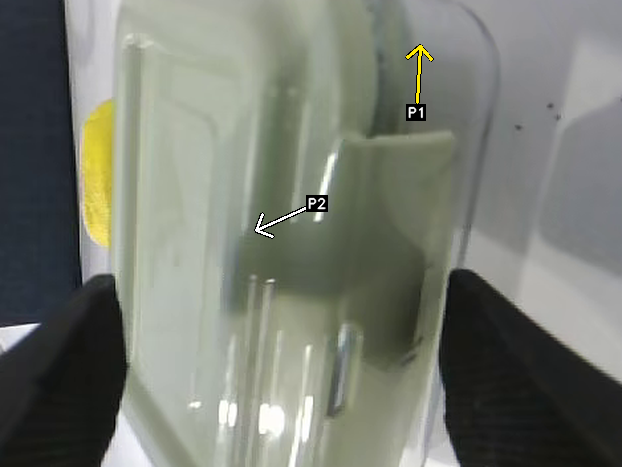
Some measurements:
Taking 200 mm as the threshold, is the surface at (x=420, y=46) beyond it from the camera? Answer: no
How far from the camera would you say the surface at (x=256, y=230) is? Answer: ~97 mm
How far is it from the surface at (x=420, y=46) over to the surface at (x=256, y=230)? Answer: ~66 mm
